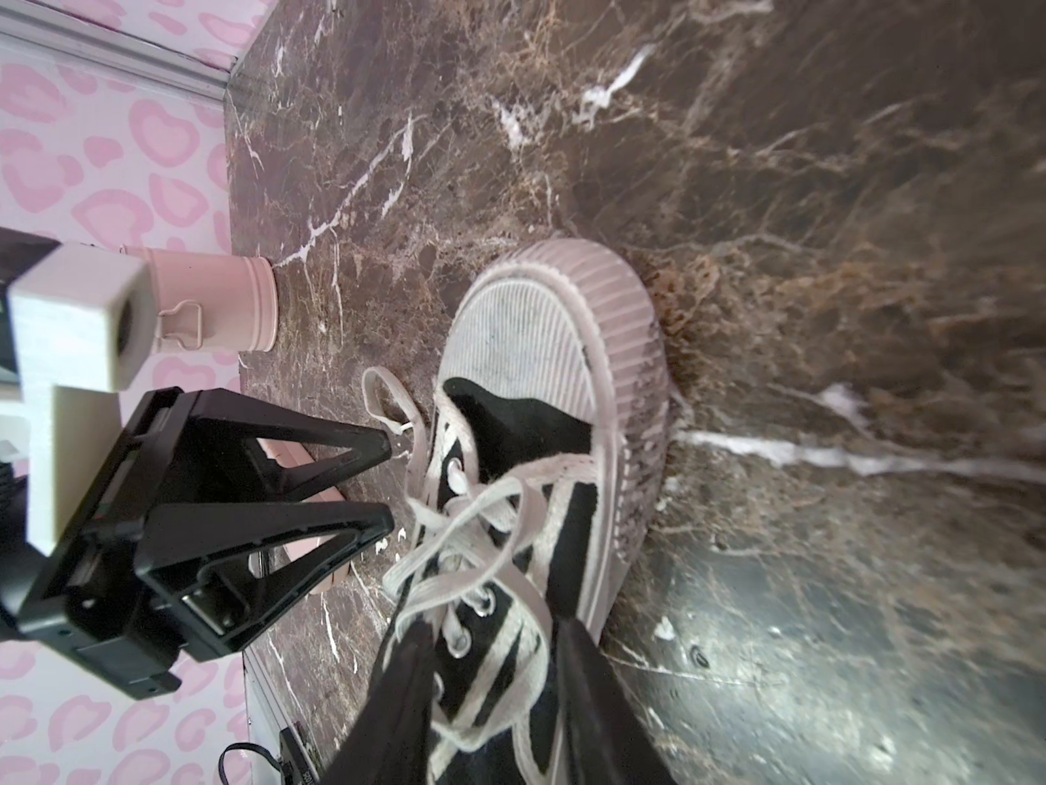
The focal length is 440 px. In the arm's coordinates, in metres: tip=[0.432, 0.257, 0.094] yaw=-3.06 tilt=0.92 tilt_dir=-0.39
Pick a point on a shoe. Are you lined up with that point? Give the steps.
Shoe: pixel (533, 481)
Where the gripper would land if it went straight down: (674, 537)
Error right in the picture ≈ -0.022 m
Error up in the picture ≈ 0.022 m
Picture right, in the arm's axes = (cos(yaw), sin(yaw)) = (cos(-3.06), sin(-3.06)) = (-0.997, -0.082)
Picture up, in the arm's axes = (-sin(yaw), cos(yaw)) = (0.082, -0.997)
Move = error right × picture right + error up × picture up = -0.022 × (-0.997, -0.082) + 0.022 × (0.082, -0.997) = (0.024, -0.020) m
Target = tip + move = (0.432, 0.257) + (0.024, -0.020) = (0.456, 0.237) m
Length of the move = √(0.024² + (-0.020)²) = 0.031 m
Lined up (within 0.02 m)? 0.031 ≥ 0.02, so no
